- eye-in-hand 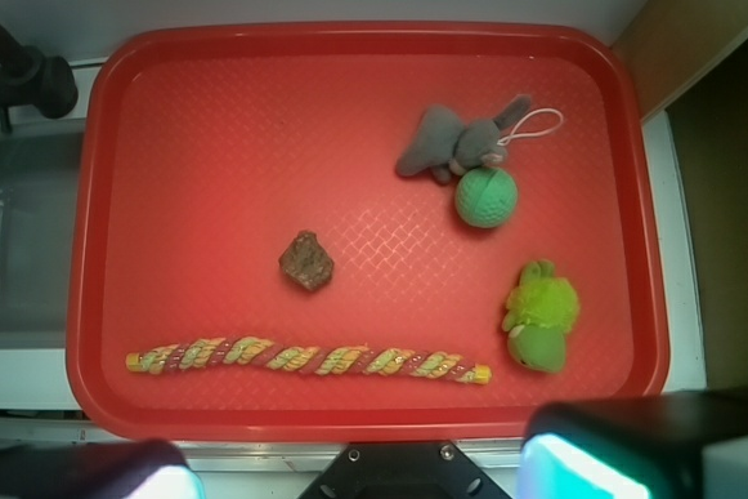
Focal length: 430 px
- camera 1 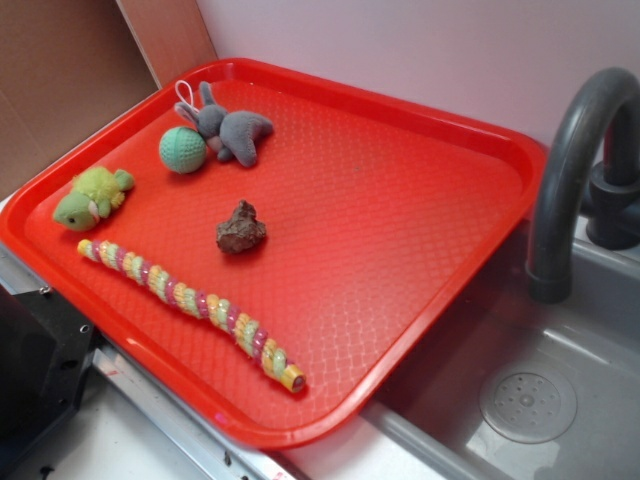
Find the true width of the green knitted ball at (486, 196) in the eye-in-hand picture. around 41 millimetres
